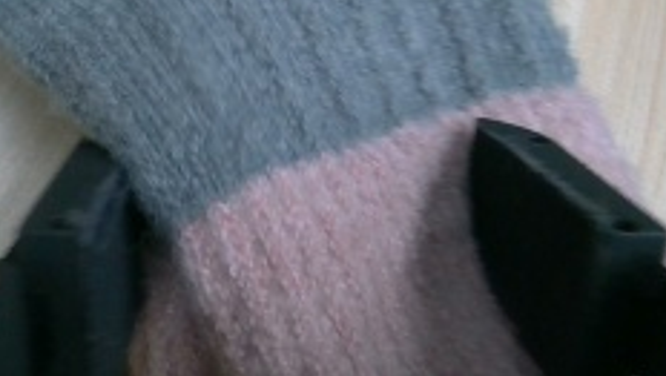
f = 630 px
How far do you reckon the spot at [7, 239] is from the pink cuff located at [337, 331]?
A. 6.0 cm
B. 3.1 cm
A
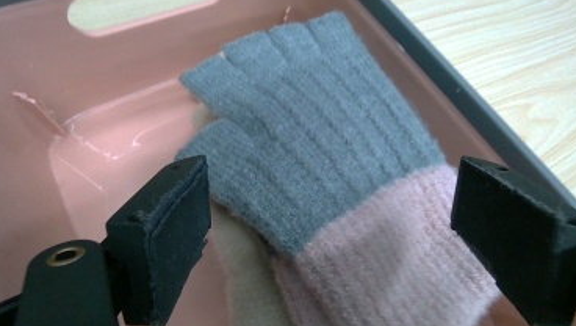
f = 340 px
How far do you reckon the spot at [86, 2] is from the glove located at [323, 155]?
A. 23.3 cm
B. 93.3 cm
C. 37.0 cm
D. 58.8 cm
A
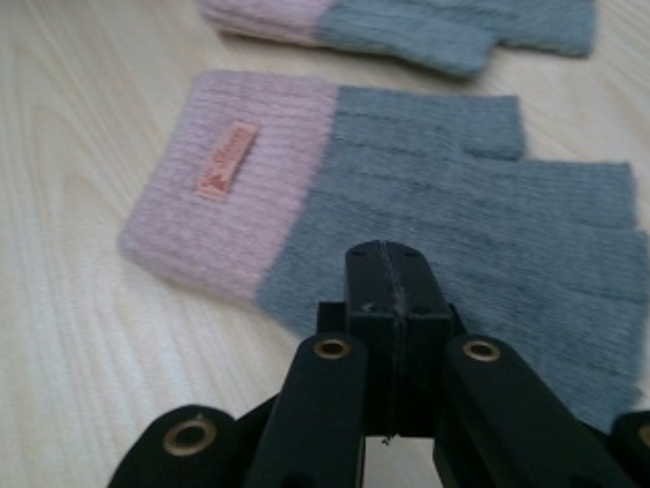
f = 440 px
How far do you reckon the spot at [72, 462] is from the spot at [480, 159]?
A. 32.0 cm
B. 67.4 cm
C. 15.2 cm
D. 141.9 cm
C
